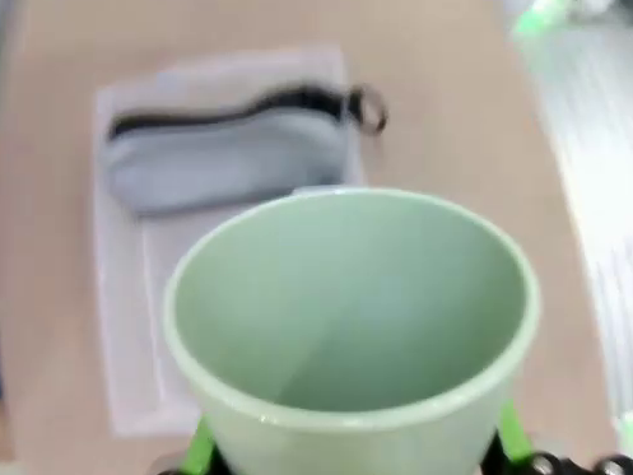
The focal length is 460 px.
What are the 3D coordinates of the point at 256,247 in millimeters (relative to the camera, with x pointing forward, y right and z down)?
(123, -16, 3)

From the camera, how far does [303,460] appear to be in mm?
76

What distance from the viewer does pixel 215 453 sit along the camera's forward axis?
4.31 inches

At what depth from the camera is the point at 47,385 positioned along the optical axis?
0.387 meters

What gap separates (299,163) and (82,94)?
0.288 meters

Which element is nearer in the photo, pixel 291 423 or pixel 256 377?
pixel 291 423

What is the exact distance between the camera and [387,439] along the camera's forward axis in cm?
7.0

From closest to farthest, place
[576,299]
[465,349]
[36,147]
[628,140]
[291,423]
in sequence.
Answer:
[291,423]
[465,349]
[576,299]
[36,147]
[628,140]

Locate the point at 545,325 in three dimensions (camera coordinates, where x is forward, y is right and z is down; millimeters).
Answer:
(390, 215, 80)

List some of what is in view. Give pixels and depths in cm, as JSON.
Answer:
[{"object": "cup", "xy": [352, 320], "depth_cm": 14.1}]

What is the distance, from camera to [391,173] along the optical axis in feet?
1.400

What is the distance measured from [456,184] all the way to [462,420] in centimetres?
37.5

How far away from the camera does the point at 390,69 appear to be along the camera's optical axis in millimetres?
454

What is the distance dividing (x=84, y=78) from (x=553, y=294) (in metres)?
0.549

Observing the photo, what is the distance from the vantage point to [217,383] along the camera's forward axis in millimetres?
77

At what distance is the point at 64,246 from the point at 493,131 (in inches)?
17.59

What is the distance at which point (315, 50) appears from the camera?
462mm

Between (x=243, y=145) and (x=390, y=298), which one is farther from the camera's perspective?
(x=243, y=145)
